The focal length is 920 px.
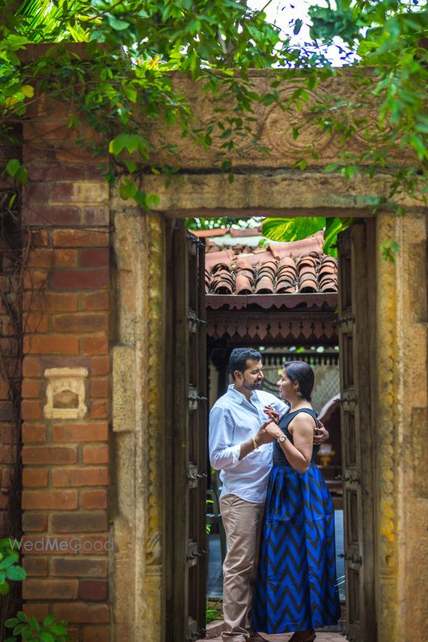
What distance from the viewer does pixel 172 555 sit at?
4.93 m

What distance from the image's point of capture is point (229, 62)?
464 cm

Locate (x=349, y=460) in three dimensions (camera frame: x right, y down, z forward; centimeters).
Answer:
(76, 78, 517)

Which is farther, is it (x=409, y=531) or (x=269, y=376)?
(x=269, y=376)

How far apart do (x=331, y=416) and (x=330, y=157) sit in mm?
10173

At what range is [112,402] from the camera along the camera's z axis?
450 centimetres

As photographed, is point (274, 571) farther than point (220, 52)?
Yes

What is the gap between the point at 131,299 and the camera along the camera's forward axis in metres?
4.56

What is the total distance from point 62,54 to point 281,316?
5229 mm

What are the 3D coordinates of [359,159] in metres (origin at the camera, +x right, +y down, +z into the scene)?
(0.65, -0.72, 4.15)

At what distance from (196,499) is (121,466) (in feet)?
3.81

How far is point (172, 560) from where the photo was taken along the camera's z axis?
4.92 meters

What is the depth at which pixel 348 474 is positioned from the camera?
16.8ft

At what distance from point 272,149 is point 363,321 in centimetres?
105

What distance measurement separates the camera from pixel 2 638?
14.5ft

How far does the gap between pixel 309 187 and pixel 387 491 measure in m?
1.54

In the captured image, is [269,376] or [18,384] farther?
[269,376]

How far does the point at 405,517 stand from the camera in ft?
14.5

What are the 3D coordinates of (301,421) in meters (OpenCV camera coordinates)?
(0.50, 0.58, 5.28)

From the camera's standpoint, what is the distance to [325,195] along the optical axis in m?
4.58

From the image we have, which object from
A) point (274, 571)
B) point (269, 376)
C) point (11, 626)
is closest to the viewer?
point (11, 626)

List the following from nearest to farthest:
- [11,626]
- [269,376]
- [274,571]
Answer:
1. [11,626]
2. [274,571]
3. [269,376]

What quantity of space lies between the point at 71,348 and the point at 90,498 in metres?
0.73
